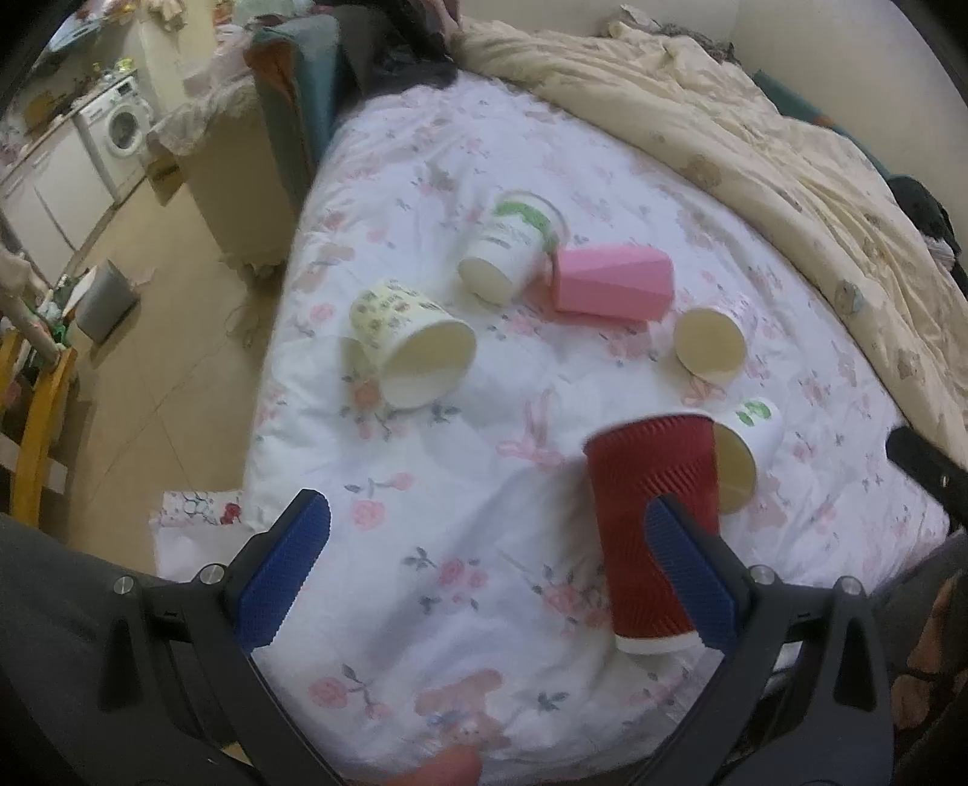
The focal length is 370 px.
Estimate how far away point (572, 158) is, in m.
0.452
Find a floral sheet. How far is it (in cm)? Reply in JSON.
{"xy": [448, 615], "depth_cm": 18.6}
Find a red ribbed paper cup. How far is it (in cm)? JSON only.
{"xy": [667, 454], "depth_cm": 17.5}
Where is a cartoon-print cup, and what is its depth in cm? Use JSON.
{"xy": [421, 350], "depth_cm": 23.1}
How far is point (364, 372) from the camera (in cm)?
25.5
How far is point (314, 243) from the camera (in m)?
0.318
